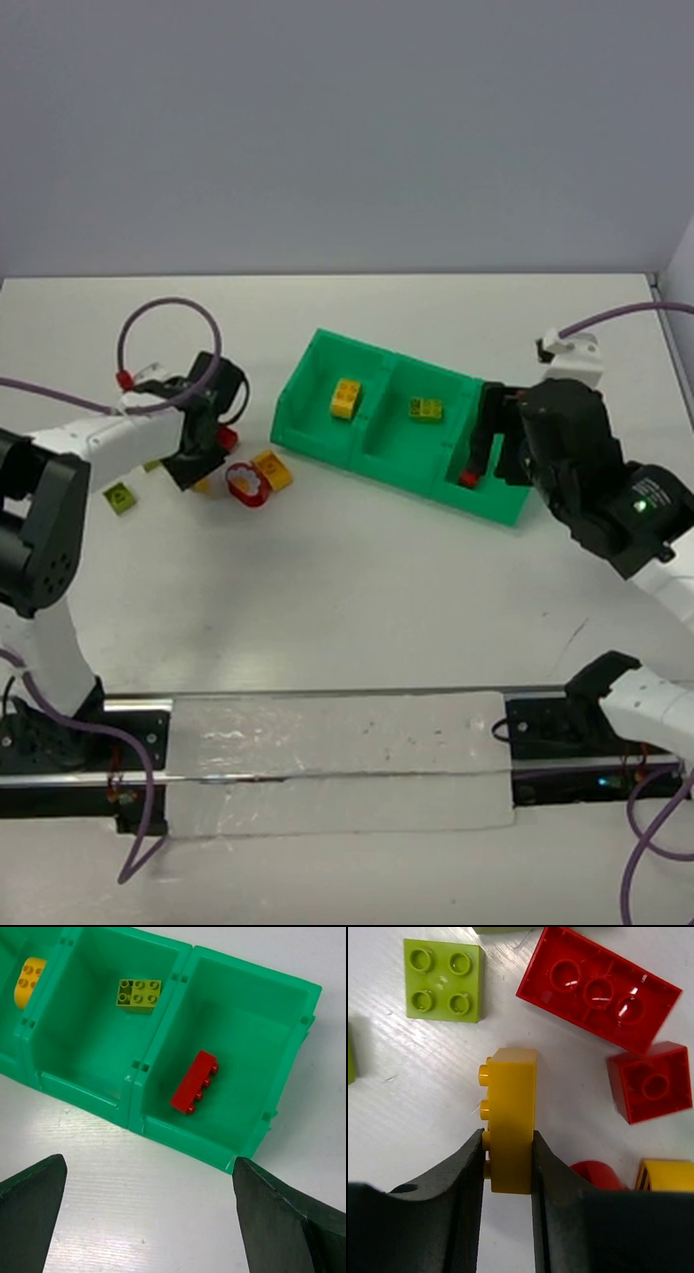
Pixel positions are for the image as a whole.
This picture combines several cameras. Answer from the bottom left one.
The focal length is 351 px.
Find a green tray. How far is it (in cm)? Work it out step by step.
Pixel: (136, 1069)
Edge pixels: (79, 1106), (154, 934)
Size in the image = √((154 - 79)² + (1106 - 934)²) = 188 px
True size ≈ 18.0 cm
Depth = focal length · true size / size in the image = 351 · 18.0 / 188 = 33.6 cm
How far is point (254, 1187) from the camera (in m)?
0.115
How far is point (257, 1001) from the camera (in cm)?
33.4
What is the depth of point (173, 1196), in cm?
36.7
